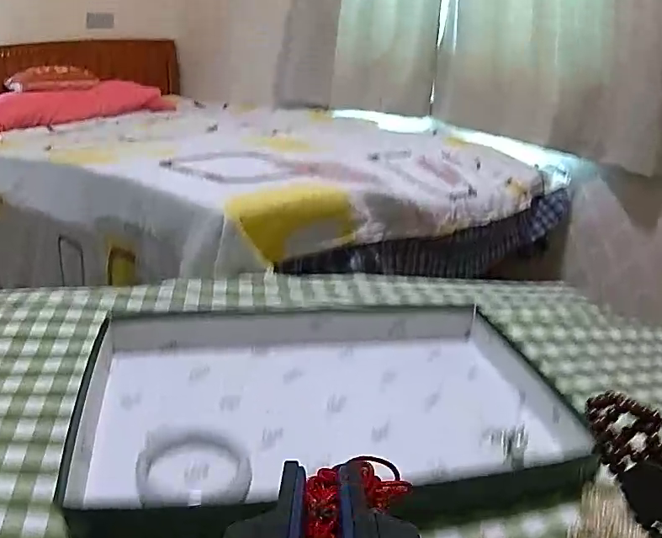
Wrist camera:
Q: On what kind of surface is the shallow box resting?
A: A green and white checkered cloth.
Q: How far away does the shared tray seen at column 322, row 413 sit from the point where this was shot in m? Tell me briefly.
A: I'd estimate 0.36m.
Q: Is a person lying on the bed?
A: No, nobody is visible there.
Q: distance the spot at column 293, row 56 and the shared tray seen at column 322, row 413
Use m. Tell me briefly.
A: That's roughly 2.16m.
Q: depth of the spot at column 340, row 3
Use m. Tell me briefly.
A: The camera is 1.99m from the spot at column 340, row 3.
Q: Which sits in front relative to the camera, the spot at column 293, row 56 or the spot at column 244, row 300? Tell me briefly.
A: The spot at column 244, row 300, by the look of it.
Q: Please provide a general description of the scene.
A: The gripper, seen at the bottom edge, is holding a bundle of red cord near a shallow, dark-rimmed box with a white interior. The box contains a pale ring-shaped object and a small silvery item, and dark brown beads lie to its right. A bed with patterned bedding and pale curtains are visible in the background.
